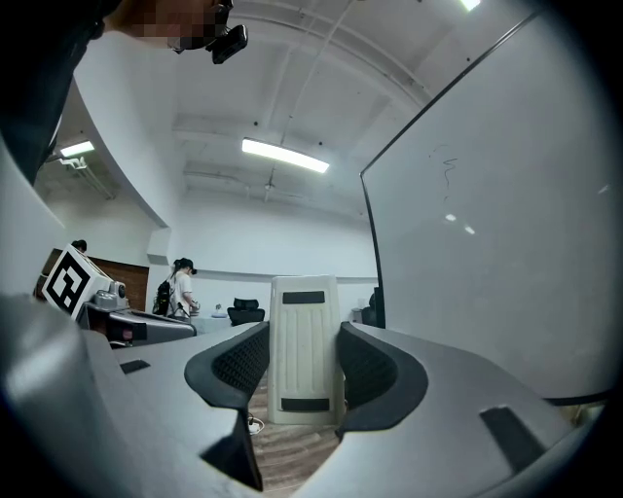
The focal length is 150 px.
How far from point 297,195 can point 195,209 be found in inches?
81.29

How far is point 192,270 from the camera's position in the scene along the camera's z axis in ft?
5.23

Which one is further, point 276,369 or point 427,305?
point 427,305

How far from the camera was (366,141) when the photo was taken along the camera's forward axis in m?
2.08

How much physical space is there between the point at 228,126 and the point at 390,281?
8.984 feet

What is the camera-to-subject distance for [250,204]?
286.0 cm

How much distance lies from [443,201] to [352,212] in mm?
3484

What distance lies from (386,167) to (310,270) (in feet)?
8.73

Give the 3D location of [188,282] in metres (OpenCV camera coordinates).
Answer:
(-1.460, 0.414, 1.430)

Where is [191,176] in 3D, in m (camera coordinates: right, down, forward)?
(-2.260, -1.349, 2.163)

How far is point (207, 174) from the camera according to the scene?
86.79 inches

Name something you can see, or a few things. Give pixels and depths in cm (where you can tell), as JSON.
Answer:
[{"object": "eraser", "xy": [304, 349], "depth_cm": 8.3}, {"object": "whiteboard", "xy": [505, 204]}]

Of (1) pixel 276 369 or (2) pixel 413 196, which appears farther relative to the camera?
(2) pixel 413 196

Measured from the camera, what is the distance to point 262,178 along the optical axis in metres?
2.63

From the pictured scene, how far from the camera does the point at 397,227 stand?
0.50m

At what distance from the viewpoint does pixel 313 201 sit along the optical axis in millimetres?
3193

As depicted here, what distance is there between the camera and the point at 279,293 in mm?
99

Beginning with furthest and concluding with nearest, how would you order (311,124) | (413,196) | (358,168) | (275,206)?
(275,206)
(358,168)
(311,124)
(413,196)
